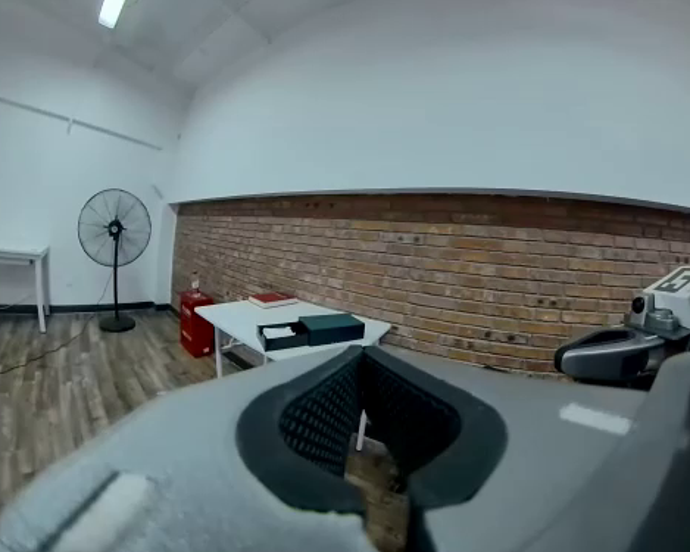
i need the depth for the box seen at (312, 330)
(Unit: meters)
Its depth is about 0.815 m.

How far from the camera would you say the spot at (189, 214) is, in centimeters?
Estimated at 230.9 cm.

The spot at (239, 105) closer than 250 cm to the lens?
Yes

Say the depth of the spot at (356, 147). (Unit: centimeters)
It's about 103.5 cm away.

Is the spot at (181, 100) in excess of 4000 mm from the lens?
No

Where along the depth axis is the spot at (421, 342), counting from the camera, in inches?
Looks like 42.0 in.

